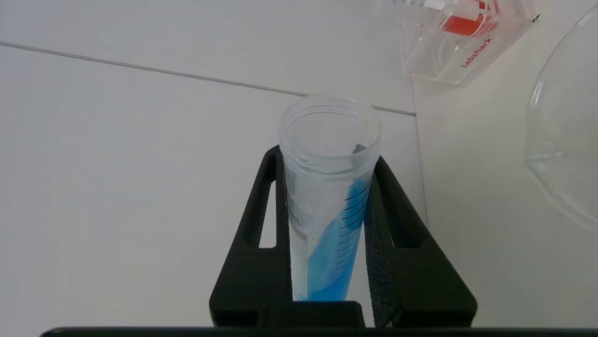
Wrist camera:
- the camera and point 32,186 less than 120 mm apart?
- no
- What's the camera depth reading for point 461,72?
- approx. 293 mm
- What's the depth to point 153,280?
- approx. 272 mm
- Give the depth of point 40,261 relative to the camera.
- approx. 259 mm
